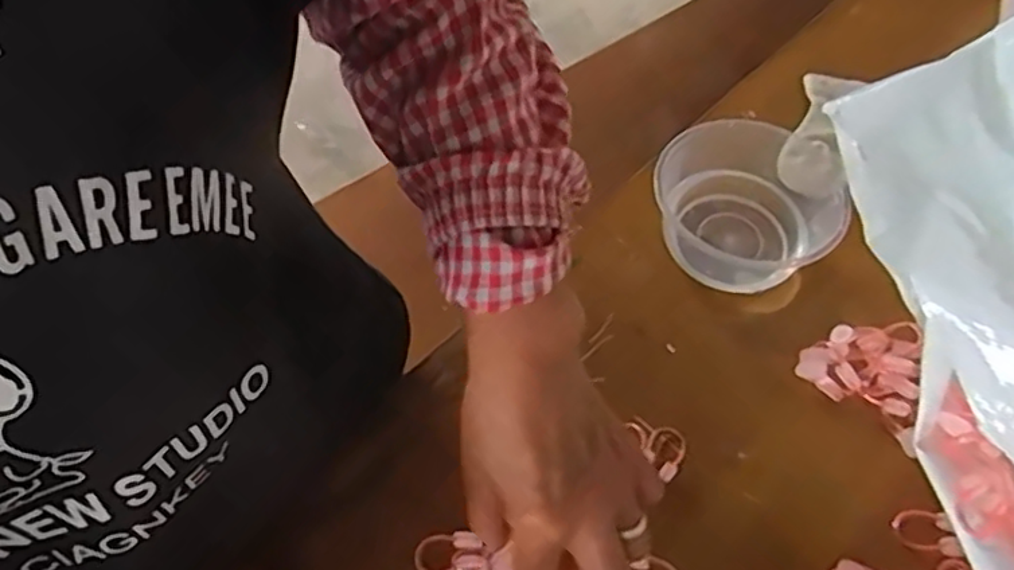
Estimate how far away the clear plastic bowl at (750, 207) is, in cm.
49.6
